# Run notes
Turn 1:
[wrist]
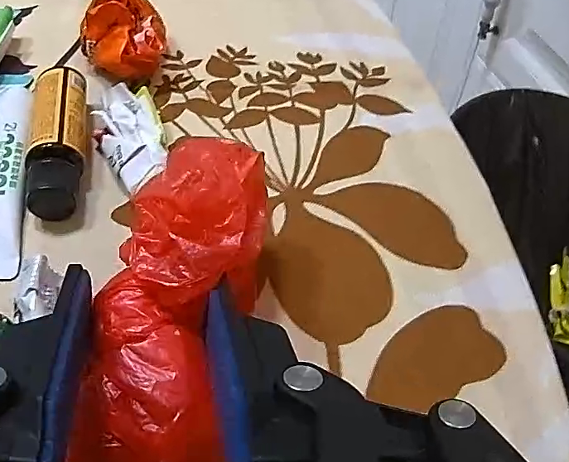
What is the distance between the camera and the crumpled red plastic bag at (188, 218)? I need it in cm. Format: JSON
{"estimate_cm": 12.4}
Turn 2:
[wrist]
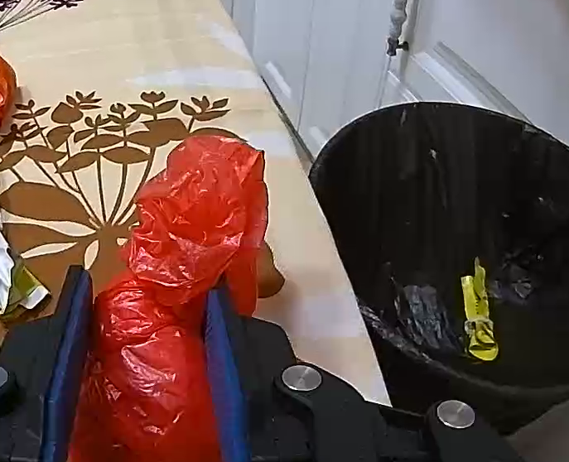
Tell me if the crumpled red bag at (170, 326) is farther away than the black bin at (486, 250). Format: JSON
{"estimate": false}
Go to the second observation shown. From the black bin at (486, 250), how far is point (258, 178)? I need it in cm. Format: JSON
{"estimate_cm": 39.0}
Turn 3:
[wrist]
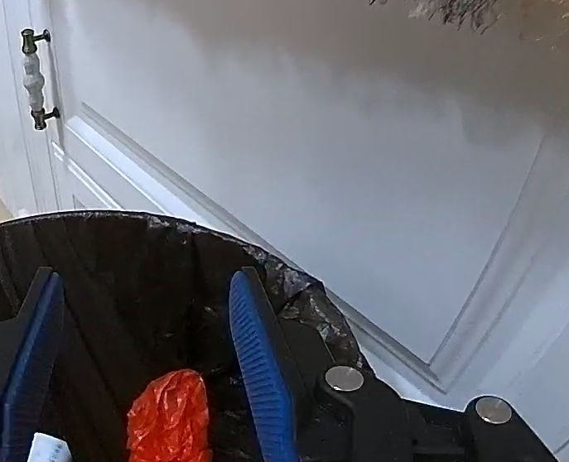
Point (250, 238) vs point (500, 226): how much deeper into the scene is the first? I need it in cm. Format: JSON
{"estimate_cm": 13.7}
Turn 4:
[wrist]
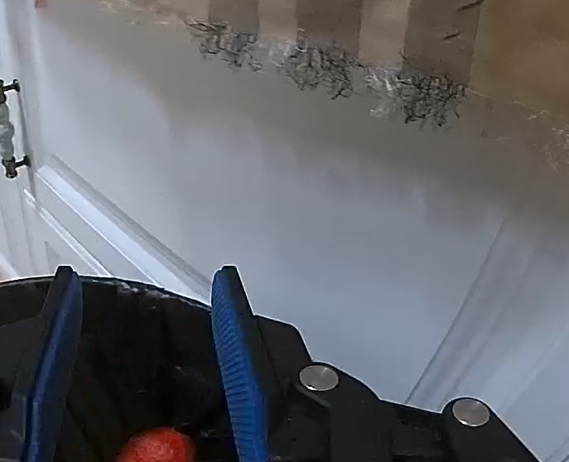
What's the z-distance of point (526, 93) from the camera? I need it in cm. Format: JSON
{"estimate_cm": 14.0}
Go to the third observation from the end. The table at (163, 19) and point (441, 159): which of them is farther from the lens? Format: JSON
{"estimate": "point (441, 159)"}
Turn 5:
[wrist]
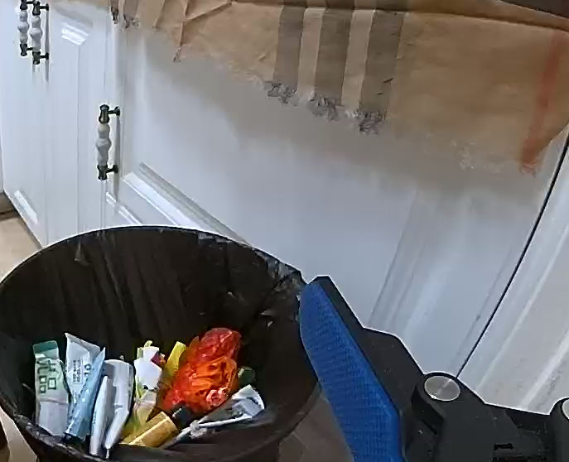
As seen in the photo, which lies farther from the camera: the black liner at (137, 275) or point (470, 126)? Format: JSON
{"estimate": "black liner at (137, 275)"}
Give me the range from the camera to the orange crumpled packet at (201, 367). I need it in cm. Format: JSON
{"estimate_cm": 45.9}
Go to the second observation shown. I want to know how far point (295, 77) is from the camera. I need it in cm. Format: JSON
{"estimate_cm": 109.3}
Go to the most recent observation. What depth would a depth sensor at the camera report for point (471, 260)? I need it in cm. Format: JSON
{"estimate_cm": 39.0}
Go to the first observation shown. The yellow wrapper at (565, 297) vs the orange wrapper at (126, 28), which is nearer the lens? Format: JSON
{"estimate": "orange wrapper"}
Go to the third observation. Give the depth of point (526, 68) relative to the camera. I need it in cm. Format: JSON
{"estimate_cm": 18.3}
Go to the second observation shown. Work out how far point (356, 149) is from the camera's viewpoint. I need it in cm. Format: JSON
{"estimate_cm": 40.0}
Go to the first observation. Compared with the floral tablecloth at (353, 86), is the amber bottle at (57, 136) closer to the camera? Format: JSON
{"estimate": true}
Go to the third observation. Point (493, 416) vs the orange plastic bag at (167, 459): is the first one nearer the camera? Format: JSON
{"estimate": true}
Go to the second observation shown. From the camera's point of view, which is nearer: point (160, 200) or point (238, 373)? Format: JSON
{"estimate": "point (238, 373)"}
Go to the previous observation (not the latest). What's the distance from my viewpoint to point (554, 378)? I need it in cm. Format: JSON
{"estimate_cm": 21.5}
